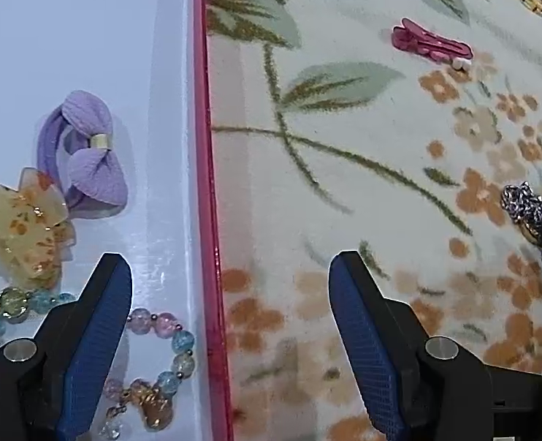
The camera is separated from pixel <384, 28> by 10 inches.
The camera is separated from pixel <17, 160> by 6 inches.
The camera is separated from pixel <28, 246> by 5 inches.
